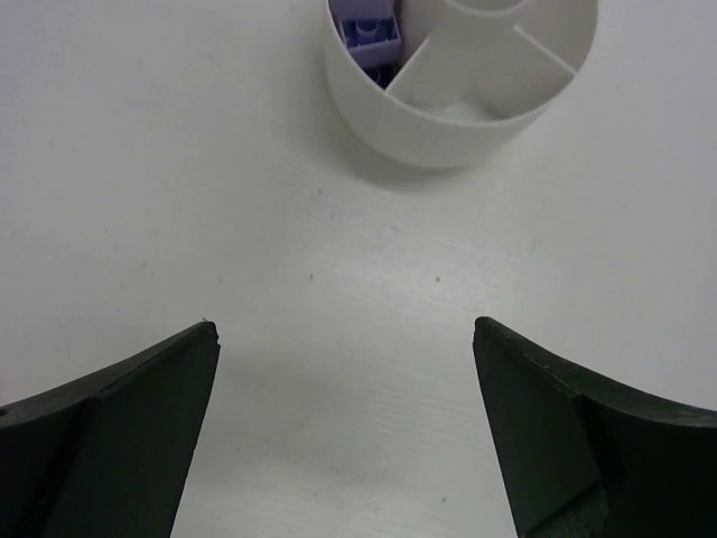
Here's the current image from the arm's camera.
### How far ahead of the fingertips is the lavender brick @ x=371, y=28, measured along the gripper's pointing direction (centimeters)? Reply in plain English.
Measured along the approach axis, the fingertips are short of the lavender brick @ x=371, y=28 by 18.0 centimeters.

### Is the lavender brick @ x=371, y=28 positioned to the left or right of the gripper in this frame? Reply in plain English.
The lateral correction needed for the lavender brick @ x=371, y=28 is to the right.

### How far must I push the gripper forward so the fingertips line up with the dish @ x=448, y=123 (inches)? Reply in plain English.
The gripper's remaining advance to be level with the dish @ x=448, y=123 is 4.6 inches.

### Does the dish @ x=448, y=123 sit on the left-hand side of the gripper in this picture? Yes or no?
no

